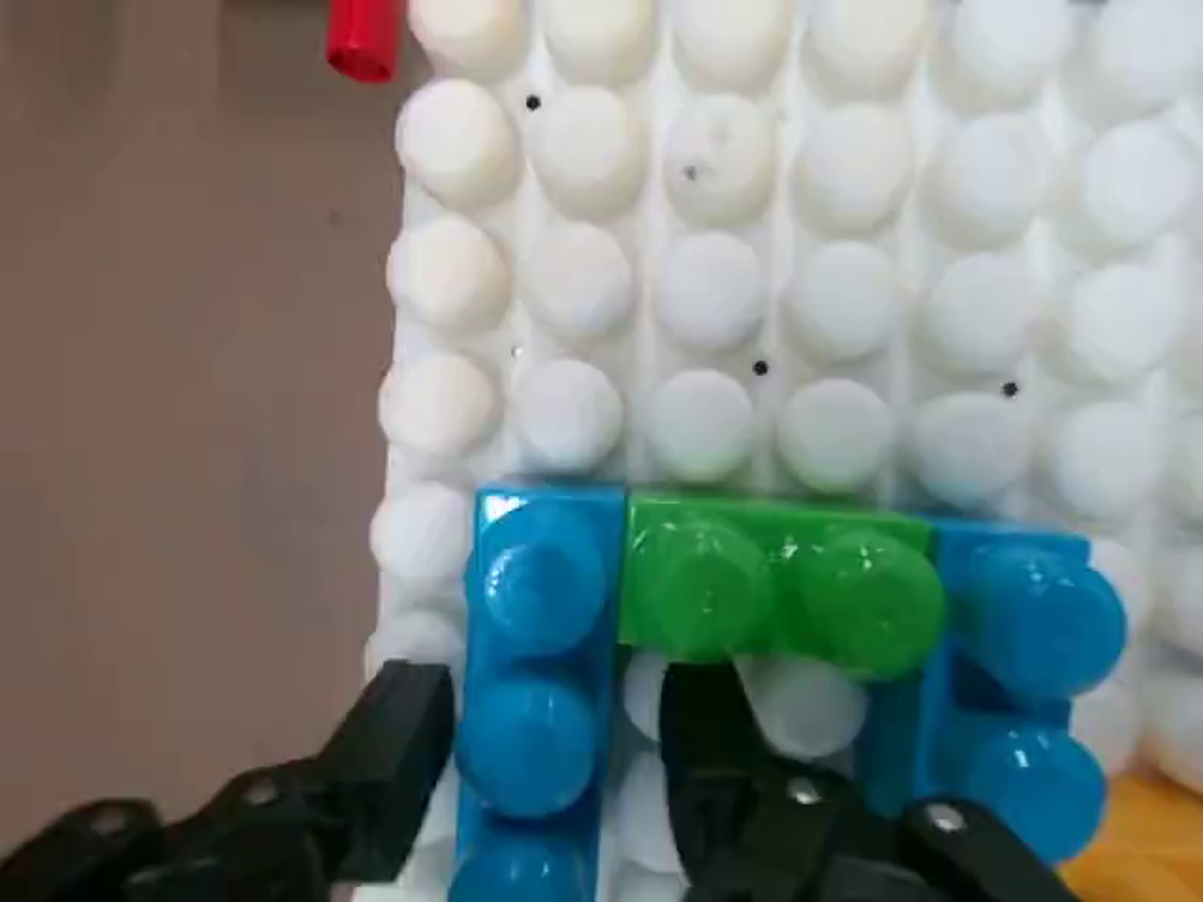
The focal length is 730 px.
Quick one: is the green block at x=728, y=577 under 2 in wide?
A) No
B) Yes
B) Yes
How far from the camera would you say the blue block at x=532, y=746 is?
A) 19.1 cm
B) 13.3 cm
B) 13.3 cm
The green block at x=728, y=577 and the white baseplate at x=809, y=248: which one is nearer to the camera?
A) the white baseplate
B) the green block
B) the green block
